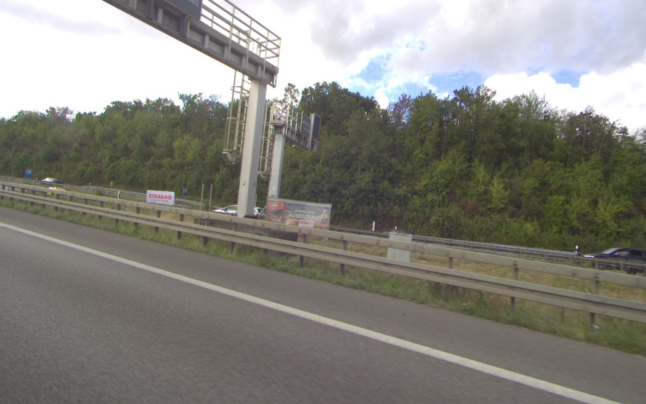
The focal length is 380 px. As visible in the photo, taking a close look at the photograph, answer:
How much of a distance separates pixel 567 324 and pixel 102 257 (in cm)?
967

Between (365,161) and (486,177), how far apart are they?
697 inches

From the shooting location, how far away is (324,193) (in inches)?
2294

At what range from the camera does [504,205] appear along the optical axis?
53.2 meters

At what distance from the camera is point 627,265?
20370 millimetres

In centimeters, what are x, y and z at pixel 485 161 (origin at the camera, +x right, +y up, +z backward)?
(2601, 632, -6055)

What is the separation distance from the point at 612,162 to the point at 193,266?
85.7m

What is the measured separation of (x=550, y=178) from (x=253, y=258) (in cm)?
5913

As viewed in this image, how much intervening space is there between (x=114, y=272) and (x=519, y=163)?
2858 inches

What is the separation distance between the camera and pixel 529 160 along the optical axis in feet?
208

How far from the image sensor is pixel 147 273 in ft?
24.9

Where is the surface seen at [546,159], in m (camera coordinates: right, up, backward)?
(40.80, 7.46, -68.41)

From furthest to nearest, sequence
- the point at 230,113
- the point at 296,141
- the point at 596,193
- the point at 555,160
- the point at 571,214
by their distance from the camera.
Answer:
the point at 555,160 → the point at 596,193 → the point at 571,214 → the point at 296,141 → the point at 230,113

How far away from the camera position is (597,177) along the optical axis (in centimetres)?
5999

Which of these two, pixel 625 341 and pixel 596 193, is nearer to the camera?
pixel 625 341

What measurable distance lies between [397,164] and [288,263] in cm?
5333

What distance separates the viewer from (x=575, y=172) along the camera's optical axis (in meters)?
59.1

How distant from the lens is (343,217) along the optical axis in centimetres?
5598

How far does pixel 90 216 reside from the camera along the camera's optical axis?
1648cm

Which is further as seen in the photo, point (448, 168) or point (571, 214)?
point (448, 168)

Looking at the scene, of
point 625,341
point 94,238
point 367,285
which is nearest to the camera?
point 625,341

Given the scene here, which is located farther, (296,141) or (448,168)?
(448,168)

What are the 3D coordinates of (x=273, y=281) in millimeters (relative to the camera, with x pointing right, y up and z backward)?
(-1061, -1657, -8310)
